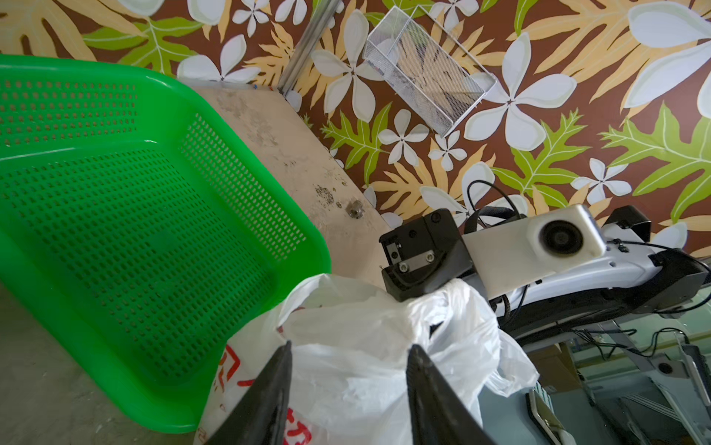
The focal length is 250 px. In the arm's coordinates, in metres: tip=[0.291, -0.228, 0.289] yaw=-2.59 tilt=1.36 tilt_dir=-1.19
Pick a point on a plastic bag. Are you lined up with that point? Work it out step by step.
Plastic bag: at (364, 357)
Spot straight below the gripper: (314, 379)
Offset right in the image ≈ 0.014 m
Offset up in the image ≈ 0.008 m
Image right, in the arm's axes = (cos(yaw), sin(yaw)) = (cos(-2.59), sin(-2.59)) = (-0.852, -0.524)
Image up, in the arm's axes = (-sin(yaw), cos(yaw)) = (0.524, -0.852)
Move = offset right × image right + offset up × image up = 0.014 × (-0.852, -0.524) + 0.008 × (0.524, -0.852) = (-0.008, -0.014) m
Goal = tip + move = (0.291, -0.228) + (-0.008, -0.014) = (0.283, -0.242) m
Length of the move = √((-0.008)² + (-0.014)²) = 0.016 m
Lined up (within 0.02 m)? 0.016 < 0.02, so yes
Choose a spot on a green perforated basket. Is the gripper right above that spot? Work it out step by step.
Green perforated basket: at (156, 238)
Spot straight below the gripper: (314, 379)
Offset right in the image ≈ -0.118 m
Offset up in the image ≈ 0.189 m
Image right, in the arm's axes = (cos(yaw), sin(yaw)) = (cos(-2.59), sin(-2.59)) = (-0.852, -0.524)
Image up, in the arm's axes = (-sin(yaw), cos(yaw)) = (0.524, -0.852)
Move = offset right × image right + offset up × image up = -0.118 × (-0.852, -0.524) + 0.189 × (0.524, -0.852) = (0.200, -0.099) m
Goal = tip + move = (0.291, -0.228) + (0.200, -0.099) = (0.491, -0.327) m
Length of the move = √(0.200² + (-0.099)²) = 0.223 m
Lined up (within 0.02 m)? 0.223 ≥ 0.02, so no
